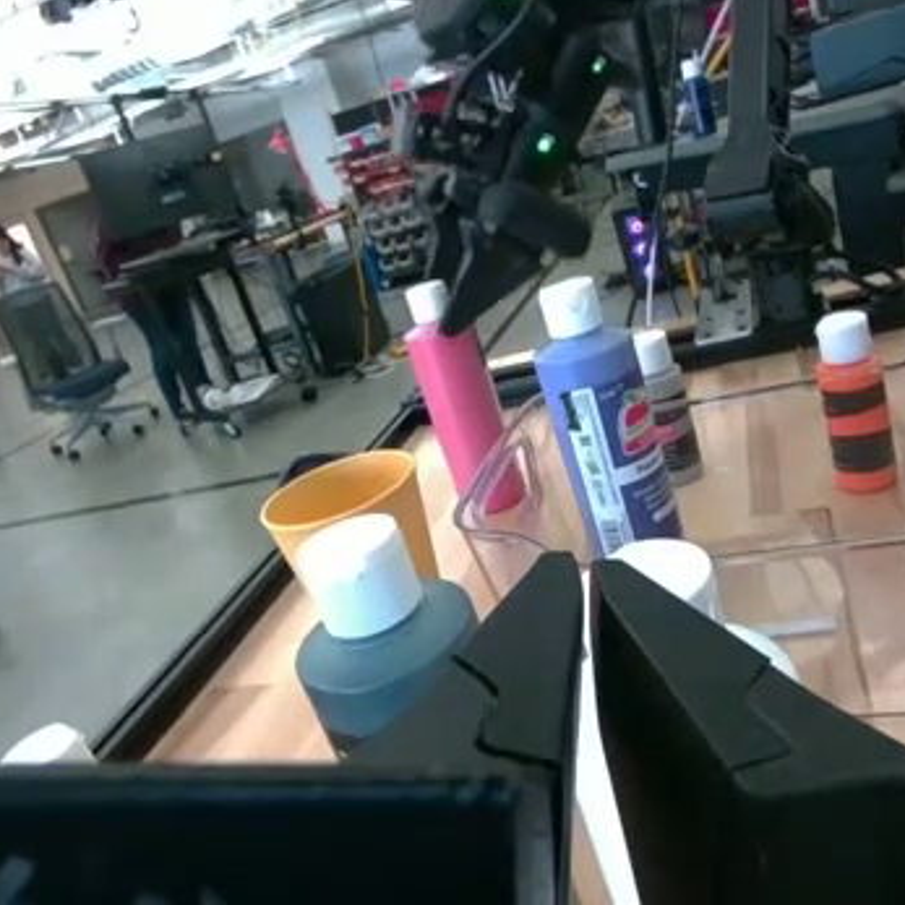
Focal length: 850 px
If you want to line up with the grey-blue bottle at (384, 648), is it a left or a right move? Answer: Left
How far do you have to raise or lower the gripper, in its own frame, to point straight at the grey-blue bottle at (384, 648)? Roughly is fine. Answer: Down 7 centimeters
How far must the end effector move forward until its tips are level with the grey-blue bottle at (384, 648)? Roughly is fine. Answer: 10 centimeters
